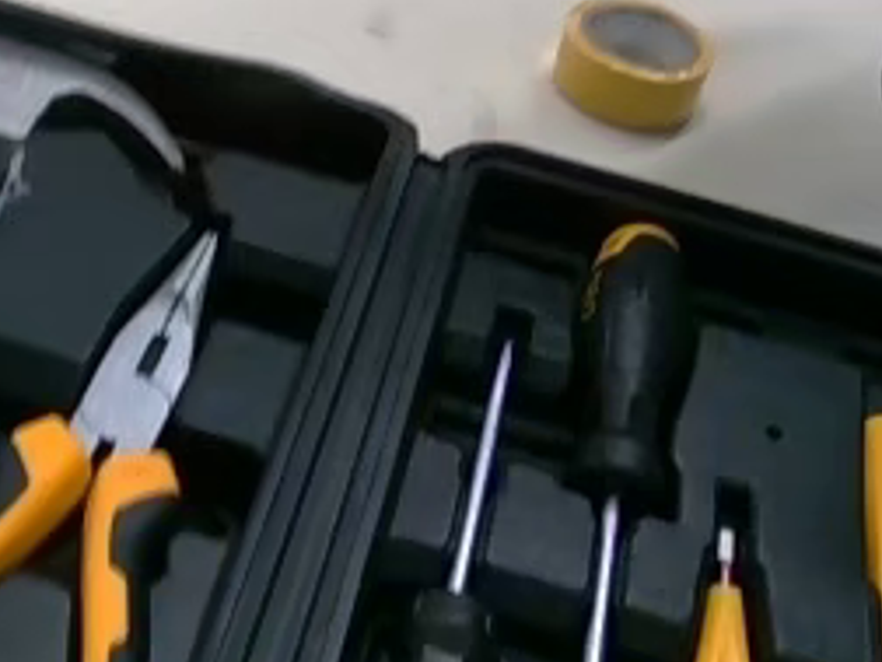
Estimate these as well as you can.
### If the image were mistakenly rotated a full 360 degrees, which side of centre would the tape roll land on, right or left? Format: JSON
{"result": "right"}

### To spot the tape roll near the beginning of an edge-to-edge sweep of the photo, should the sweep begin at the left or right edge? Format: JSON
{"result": "right"}

